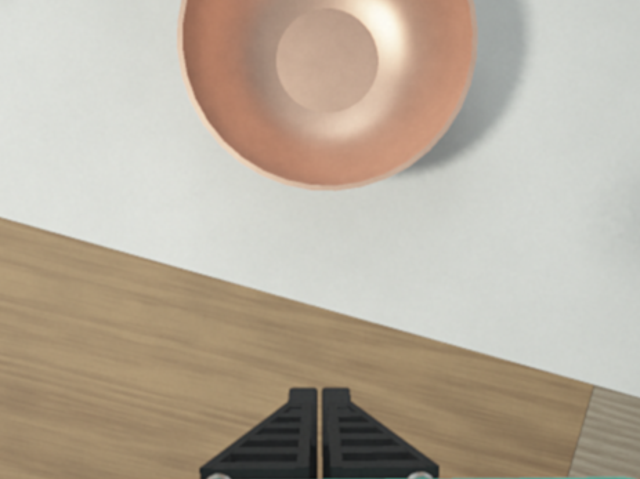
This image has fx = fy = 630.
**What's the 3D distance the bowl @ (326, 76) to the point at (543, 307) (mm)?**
219

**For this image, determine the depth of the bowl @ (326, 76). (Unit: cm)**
42.0

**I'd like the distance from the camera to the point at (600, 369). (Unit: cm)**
44.2

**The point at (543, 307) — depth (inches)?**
17.2

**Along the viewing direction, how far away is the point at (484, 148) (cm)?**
42.7

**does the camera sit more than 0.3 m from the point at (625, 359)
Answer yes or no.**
yes

